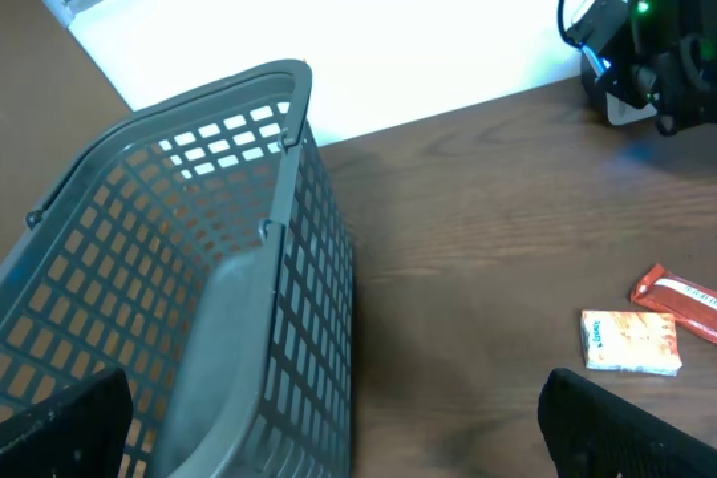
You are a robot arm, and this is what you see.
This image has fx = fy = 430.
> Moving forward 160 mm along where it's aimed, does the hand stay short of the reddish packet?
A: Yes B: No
A
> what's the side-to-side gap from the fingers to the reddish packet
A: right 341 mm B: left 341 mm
A
